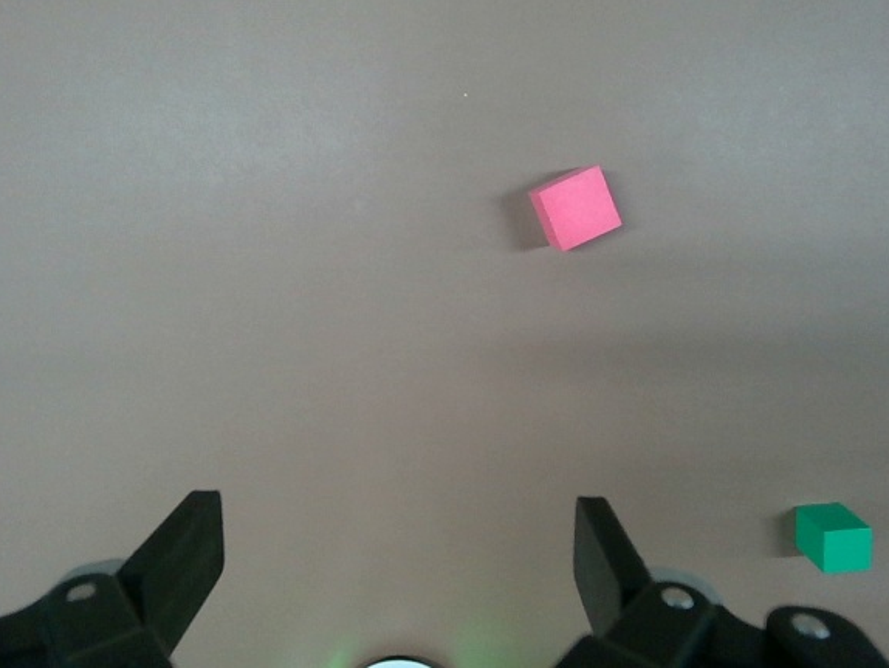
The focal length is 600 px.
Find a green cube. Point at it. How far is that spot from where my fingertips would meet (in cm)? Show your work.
Where the fingertips would meet: at (399, 529), depth ≈ 16.4 cm
Green cube: at (832, 535), depth ≈ 61.8 cm
Ahead = object depth − fingertip depth = 61.8 − 16.4 = 45.4 cm
Right of the fingertips ≈ 42.1 cm
Down from the fingertips ≈ 17.9 cm
Distance = √(ahead² + right² + down²) = √(45.4² + 42.1² + 17.9²) = 64.5 cm
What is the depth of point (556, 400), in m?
0.64
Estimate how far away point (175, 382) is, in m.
0.64
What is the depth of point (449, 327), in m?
0.63
